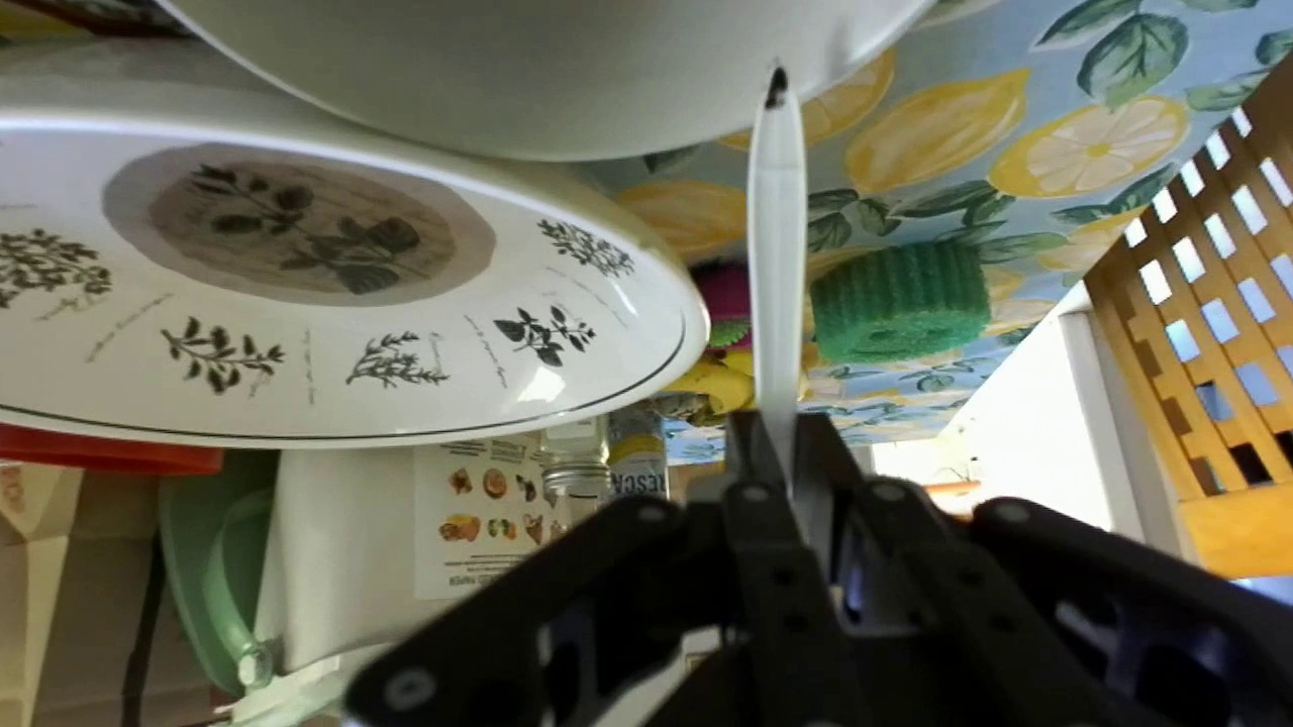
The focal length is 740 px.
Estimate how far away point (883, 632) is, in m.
0.10
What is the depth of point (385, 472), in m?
0.47
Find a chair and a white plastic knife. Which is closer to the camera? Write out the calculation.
Chair: at (1212, 302), depth ≈ 64.5 cm
White plastic knife: at (778, 231), depth ≈ 15.0 cm
Depths: 15.0 < 64.5
Closer to the camera: white plastic knife
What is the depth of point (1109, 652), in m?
0.10
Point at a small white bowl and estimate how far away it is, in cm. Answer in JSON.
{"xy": [546, 71], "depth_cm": 17.0}
